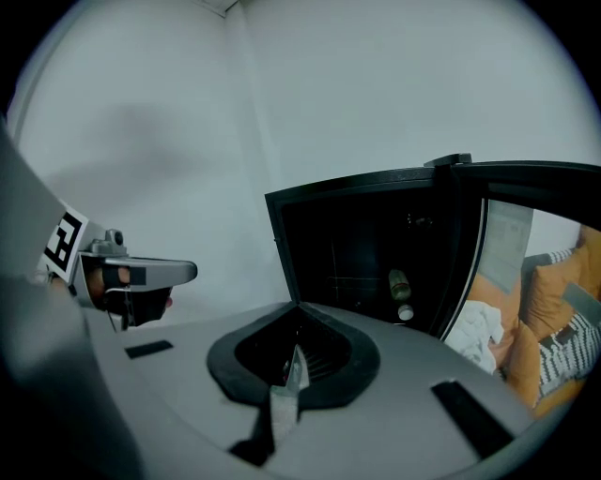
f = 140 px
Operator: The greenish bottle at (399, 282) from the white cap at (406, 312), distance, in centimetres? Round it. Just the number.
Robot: 11
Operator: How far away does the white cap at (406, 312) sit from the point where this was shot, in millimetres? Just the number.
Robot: 287
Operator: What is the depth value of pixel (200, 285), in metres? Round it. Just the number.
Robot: 0.46
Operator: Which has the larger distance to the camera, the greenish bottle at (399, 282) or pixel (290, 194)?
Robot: greenish bottle at (399, 282)
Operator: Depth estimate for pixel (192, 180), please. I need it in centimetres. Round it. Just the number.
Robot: 45
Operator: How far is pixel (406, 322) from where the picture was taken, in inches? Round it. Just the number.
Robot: 12
